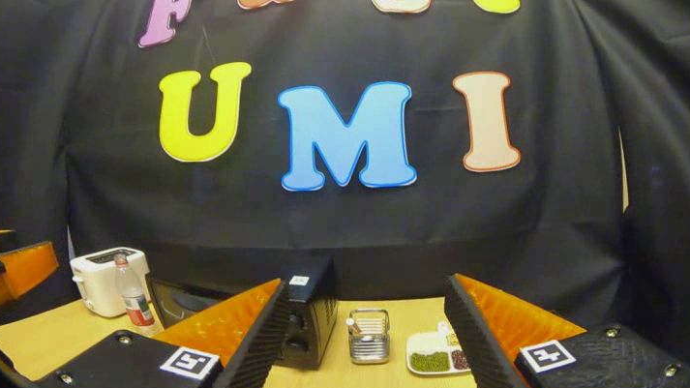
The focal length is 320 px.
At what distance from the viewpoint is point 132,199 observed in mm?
866

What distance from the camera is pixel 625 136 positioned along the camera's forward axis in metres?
0.631

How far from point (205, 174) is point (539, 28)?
1196 millimetres

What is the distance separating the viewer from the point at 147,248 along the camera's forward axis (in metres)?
0.866

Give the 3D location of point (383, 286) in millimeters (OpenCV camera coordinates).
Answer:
(100, 287, 805)

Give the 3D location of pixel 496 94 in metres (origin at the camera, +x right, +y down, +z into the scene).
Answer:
(0.431, -0.310, 0.763)

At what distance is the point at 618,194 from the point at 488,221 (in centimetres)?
46.6

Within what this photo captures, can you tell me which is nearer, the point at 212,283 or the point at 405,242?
the point at 212,283

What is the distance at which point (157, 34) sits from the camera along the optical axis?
33.50 inches

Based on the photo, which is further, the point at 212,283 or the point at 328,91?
the point at 328,91

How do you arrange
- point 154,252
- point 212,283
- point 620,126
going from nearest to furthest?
point 212,283 → point 620,126 → point 154,252

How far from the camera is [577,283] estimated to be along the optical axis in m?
0.707

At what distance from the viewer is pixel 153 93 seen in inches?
33.58

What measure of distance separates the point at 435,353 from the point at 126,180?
1032mm

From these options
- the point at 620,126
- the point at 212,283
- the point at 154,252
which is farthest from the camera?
the point at 154,252

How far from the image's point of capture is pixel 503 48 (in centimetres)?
75.8

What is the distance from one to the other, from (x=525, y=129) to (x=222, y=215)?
914 mm

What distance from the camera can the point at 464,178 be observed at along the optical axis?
2.554ft

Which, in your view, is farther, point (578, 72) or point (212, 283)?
point (578, 72)

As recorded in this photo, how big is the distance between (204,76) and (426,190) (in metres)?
0.774

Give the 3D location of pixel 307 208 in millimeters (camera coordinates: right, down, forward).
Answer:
(-100, 45, 827)

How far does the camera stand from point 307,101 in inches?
32.12

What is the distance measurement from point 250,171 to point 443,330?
0.664 m
